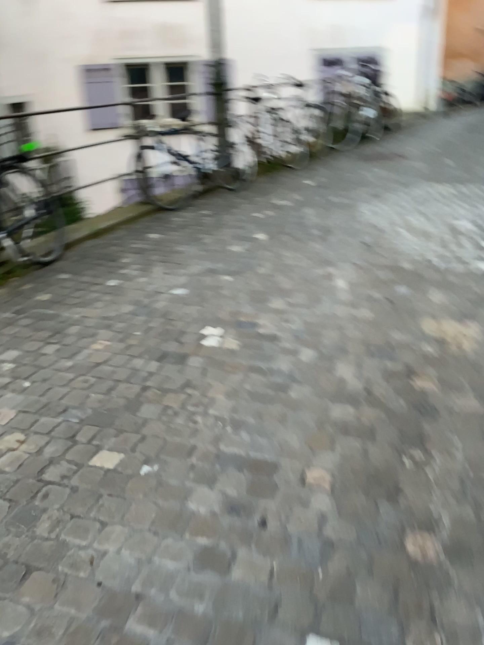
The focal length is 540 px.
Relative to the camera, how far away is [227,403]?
7.07 ft

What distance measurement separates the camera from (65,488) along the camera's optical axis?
1.72m

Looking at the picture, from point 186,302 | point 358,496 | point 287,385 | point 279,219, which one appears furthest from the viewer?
point 279,219

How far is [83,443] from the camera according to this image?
1937 mm

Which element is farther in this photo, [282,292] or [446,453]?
[282,292]

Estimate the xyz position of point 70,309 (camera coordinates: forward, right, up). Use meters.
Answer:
(3.10, -0.98, 0.03)

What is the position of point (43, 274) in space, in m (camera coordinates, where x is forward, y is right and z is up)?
(3.71, -1.36, 0.28)

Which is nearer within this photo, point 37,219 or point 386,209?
point 37,219

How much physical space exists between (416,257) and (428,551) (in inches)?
96.6

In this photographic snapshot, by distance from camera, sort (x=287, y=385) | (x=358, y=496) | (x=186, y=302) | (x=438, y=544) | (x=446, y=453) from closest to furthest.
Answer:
(x=438, y=544), (x=358, y=496), (x=446, y=453), (x=287, y=385), (x=186, y=302)

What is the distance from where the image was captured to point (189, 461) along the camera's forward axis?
6.02ft

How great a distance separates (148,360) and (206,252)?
1665 millimetres

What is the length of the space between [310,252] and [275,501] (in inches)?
96.1

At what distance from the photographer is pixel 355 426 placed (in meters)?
1.97

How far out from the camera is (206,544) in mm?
1500

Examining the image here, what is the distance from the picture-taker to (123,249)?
4199 mm

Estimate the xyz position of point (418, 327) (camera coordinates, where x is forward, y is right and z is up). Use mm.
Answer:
(2660, 878, -60)

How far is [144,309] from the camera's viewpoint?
3.05 meters

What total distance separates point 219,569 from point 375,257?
2.63 m

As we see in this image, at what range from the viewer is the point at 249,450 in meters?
1.87

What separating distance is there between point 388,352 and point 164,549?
4.55 feet

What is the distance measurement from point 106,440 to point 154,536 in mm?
514

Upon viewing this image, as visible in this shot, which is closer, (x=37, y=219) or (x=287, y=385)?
(x=287, y=385)
